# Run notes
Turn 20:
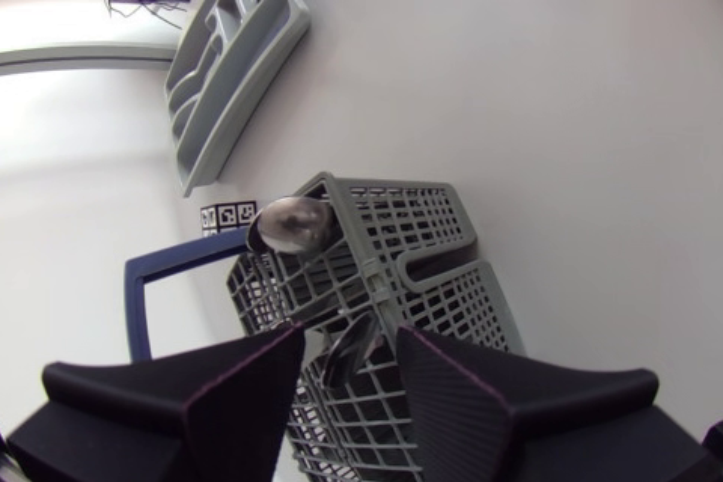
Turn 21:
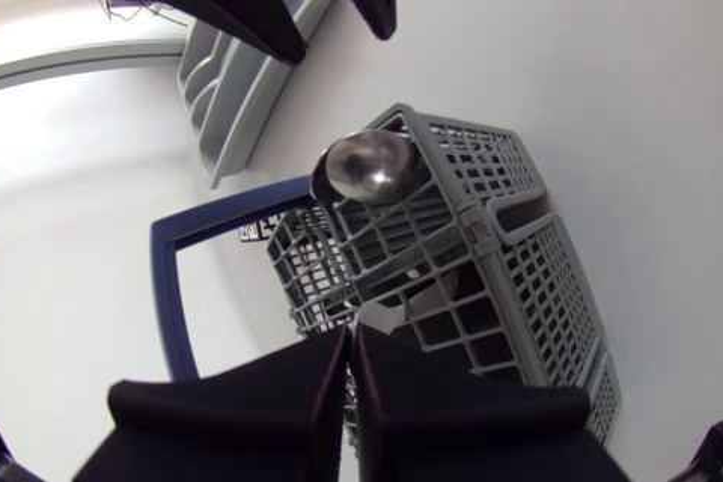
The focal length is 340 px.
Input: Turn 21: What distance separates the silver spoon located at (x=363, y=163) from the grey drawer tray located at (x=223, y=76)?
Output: 0.375 m
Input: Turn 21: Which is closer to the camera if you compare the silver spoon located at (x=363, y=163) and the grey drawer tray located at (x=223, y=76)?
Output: The silver spoon
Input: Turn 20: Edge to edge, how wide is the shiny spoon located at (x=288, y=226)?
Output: 0.036 m
